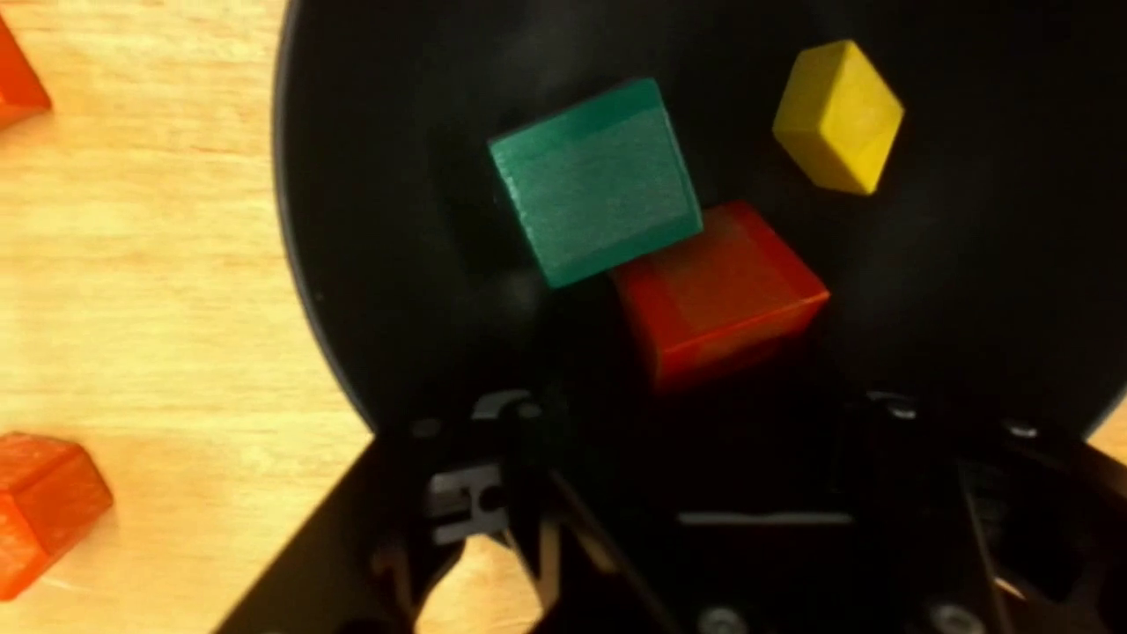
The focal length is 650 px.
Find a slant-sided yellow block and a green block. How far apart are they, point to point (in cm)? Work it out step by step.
Slant-sided yellow block: pixel (839, 115), depth ≈ 14.7 cm
Green block: pixel (592, 170), depth ≈ 13.3 cm
Gap in the image plane ≈ 5.9 cm
Depth gap = 14.7 − 13.3 = 1.4 cm
Distance = √(gap in the image plane² + depth gap²) = √(5.9² + 1.4²) = 6.1 cm
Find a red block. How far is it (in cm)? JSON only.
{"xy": [25, 99], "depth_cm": 15.8}
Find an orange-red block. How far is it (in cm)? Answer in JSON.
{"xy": [722, 293], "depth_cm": 14.6}
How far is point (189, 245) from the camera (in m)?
0.18
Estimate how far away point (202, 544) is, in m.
0.20
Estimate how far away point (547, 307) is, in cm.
17.8
